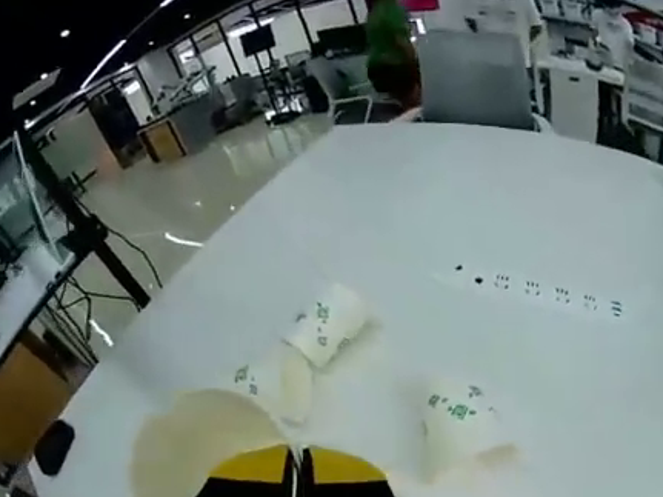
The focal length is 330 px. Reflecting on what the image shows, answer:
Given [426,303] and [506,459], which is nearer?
[506,459]

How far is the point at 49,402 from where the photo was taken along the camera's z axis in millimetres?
1072

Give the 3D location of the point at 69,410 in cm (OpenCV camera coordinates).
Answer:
(-42.5, 25.5, 34.6)

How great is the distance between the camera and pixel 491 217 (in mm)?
477

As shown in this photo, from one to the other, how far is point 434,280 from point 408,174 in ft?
1.009

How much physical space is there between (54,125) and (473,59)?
613.7cm

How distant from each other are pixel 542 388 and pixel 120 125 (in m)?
6.317

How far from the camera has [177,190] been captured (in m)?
3.062

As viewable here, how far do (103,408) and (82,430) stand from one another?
5.6 centimetres

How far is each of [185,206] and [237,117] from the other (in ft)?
7.767

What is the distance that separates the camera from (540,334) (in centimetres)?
30.0

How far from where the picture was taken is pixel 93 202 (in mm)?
4095

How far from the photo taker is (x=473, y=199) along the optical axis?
20.68 inches

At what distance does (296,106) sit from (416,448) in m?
4.345

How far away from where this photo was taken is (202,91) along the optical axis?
13.255 feet

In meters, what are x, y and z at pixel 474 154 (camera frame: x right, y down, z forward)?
(0.326, -0.218, 0.661)

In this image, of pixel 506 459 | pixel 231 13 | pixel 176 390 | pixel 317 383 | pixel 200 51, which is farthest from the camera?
pixel 200 51

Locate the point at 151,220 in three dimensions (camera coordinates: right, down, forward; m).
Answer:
(-1.652, -0.297, 2.651)

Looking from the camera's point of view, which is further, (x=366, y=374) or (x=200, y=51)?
(x=200, y=51)

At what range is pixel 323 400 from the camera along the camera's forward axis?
1.006 feet

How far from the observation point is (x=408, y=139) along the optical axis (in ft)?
2.622

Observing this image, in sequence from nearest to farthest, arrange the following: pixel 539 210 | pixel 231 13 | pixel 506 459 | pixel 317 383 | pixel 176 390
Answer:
pixel 506 459, pixel 317 383, pixel 176 390, pixel 539 210, pixel 231 13

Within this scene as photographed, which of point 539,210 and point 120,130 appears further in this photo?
point 120,130
